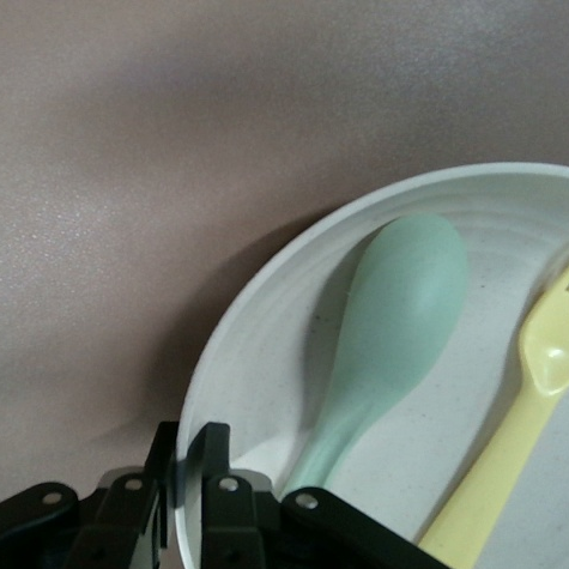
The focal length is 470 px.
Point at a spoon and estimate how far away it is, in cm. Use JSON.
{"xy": [411, 278], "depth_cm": 13.7}
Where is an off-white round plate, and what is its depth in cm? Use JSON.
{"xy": [520, 215], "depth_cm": 14.1}
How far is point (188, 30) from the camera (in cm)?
13.6
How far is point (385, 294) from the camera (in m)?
0.141
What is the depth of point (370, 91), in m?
0.144
